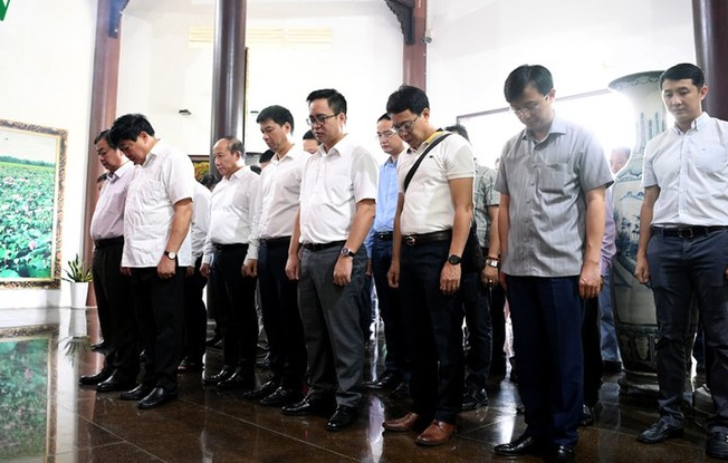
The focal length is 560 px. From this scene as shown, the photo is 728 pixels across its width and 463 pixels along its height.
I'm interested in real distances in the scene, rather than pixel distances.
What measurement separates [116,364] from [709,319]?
2.74 m

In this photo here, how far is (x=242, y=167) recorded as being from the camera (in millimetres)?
3283

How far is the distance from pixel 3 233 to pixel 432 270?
703 cm

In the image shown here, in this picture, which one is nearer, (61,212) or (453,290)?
(453,290)

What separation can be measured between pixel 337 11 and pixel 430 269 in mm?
7197

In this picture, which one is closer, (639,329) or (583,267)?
(583,267)

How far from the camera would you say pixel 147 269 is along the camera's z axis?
2.64 metres

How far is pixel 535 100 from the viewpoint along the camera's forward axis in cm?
189

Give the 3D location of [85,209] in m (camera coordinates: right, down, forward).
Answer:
(-3.93, -0.32, 7.81)

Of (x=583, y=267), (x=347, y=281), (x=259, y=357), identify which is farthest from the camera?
(x=259, y=357)

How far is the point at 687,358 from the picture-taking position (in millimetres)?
2310

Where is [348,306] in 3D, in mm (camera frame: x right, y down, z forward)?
(-64, 317, 2369)

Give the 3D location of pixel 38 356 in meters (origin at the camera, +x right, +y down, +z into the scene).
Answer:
(-2.25, 0.87, 3.80)

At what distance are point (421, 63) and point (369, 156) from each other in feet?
20.6

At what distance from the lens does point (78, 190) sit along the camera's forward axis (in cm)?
779

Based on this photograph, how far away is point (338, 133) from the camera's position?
8.11 feet

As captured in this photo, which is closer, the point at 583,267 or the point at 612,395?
the point at 583,267

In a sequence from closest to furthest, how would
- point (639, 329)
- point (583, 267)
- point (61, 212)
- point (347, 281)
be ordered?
point (583, 267), point (347, 281), point (639, 329), point (61, 212)

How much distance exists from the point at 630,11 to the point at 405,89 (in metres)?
5.72

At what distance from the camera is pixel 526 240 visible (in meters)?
1.95

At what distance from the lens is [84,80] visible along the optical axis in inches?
306

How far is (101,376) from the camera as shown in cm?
303

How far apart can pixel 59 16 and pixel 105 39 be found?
618 millimetres
